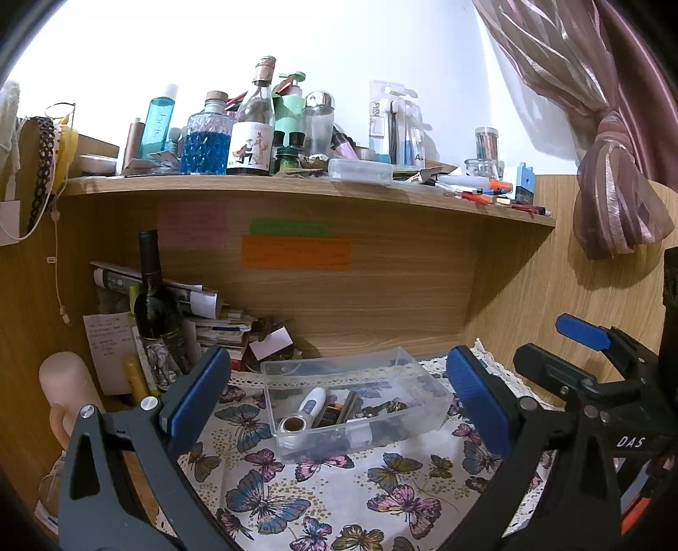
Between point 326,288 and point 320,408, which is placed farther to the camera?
point 326,288

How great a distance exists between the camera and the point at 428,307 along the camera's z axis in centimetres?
56.8

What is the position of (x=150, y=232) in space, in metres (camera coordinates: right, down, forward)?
(-0.232, -0.051, 0.255)

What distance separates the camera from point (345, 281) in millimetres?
510

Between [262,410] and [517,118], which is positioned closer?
[262,410]

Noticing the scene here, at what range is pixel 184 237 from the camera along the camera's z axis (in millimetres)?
418

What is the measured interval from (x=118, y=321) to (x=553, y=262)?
2.362 ft

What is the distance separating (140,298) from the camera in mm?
262

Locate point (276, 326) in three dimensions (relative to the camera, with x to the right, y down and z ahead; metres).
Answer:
(-0.110, 0.092, 0.444)

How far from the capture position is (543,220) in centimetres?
32.6

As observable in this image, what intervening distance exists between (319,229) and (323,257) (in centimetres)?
5.3

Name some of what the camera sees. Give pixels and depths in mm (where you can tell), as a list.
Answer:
- clear bottle (254, 127)
- butterfly-print cloth (339, 492): 232 mm
- clear plastic box (428, 394)
- shelf (297, 191): 244 mm
- dark wine bottle (155, 310): 268 mm

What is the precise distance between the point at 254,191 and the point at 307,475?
0.34 metres

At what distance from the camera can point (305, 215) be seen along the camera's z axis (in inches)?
18.17

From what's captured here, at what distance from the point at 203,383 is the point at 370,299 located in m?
0.47

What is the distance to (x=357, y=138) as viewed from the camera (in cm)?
45.7

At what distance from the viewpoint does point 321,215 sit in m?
0.47

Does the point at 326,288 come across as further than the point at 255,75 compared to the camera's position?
Yes
